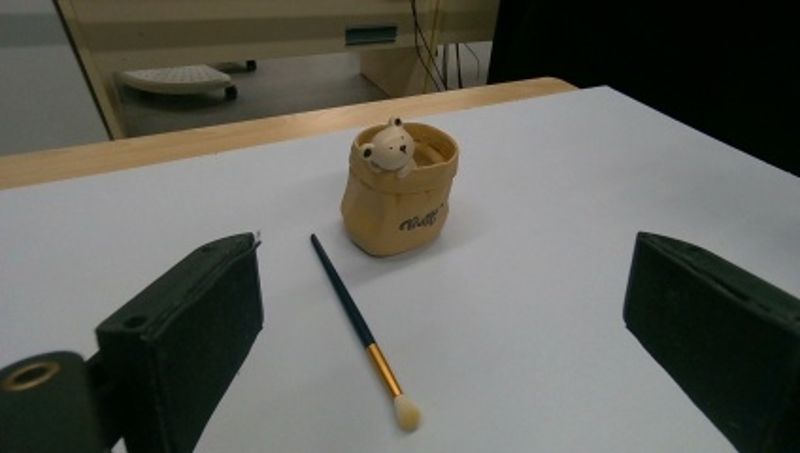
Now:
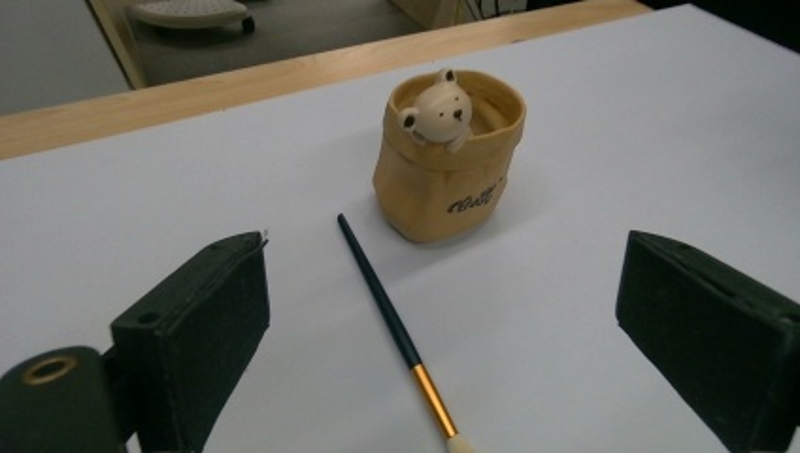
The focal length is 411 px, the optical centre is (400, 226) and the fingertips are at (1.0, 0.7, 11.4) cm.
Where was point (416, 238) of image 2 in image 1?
[374, 252]
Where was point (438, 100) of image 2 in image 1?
[389, 138]
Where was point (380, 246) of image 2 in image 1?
[345, 260]
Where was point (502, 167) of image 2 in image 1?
[442, 194]
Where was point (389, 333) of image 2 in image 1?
[351, 324]
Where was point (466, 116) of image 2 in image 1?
[410, 150]
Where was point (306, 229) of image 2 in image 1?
[283, 246]
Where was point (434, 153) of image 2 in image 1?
[387, 179]
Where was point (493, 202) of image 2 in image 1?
[438, 226]
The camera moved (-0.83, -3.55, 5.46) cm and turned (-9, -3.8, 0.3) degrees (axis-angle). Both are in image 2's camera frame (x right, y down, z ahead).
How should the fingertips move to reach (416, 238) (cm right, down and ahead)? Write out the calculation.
Match in image 1: (374, 252)
Lens distortion: small
With the camera's turn undone = (374, 252) rotated by (9, 3.8, -0.3) degrees = (401, 187)
Shift in y = 187 - 238 = -51 px
Pixels from centre = 187 - 226 = -39 px
Depth = (focal length * move down - pixels from centre * move ahead) / shift = (411 * (-3.55) - (-39) * 5.46) / (-51) = (-1459.05 - (-212.94)) / (-51) = -1246.11 / (-51) = 24.4 cm
Right of the camera = (x - centre x) * depth / focal length = (416 - 400) * 24.4 / 411 = 0.9 cm
Down from the camera = (y - centre y) * depth / focal length = (238 - 226) * 24.4 / 411 = 0.7 cm
Offset = (right, down, depth) - fingertips = (0.9, 0.7, 24.4) - (1.0, 0.7, 11.4) = (-0.1, 0.0, 13.0) cm
Between the fingers? no
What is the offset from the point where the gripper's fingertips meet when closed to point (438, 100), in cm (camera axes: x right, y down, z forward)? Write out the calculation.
Match in image 1: (389, 138)
Lens distortion: small
With the camera's turn undone = (389, 138) rotated by (9, 3.8, -0.3) degrees = (416, 67)
Shift in y = 67 - 100 = -33 px
Pixels from centre = 67 - 226 = -159 px
Depth = (focal length * move down - pixels from centre * move ahead) / shift = (411 * (-3.55) - (-159) * 5.46) / (-33) = (-1459.05 - (-868.14)) / (-33) = -590.91 / (-33) = 17.9 cm
Right of the camera = (x - centre x) * depth / focal length = (438 - 400) * 17.9 / 411 = 1.7 cm
Down from the camera = (y - centre y) * depth / focal length = (100 - 226) * 17.9 / 411 = -5.5 cm
Offset = (right, down, depth) - fingertips = (1.7, -5.5, 17.9) - (1.0, 0.7, 11.4) = (0.7, -6.2, 6.5) cm
Between the fingers? no
